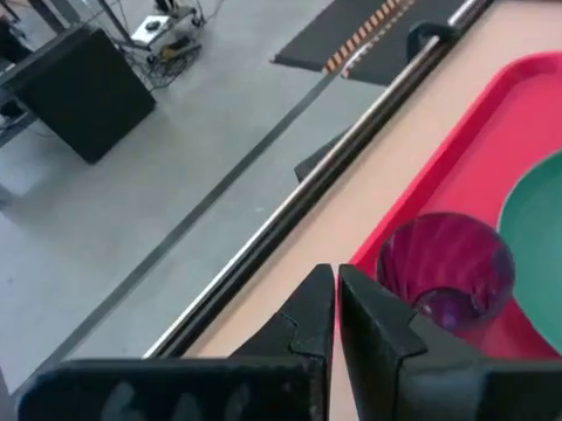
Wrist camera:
- Depth reading at the cup at [445, 271]? Round it. Reply in plain English. Not visible? Then just say "not visible".
- Seen from the camera, the cup at [445, 271] lies at a depth of 0.29 meters.
- tray visible?
- yes
- What distance separates pixel [267, 252] from the camera? Round it. Reply in plain English.
- Measured from the camera, pixel [267, 252] is 0.46 meters away.
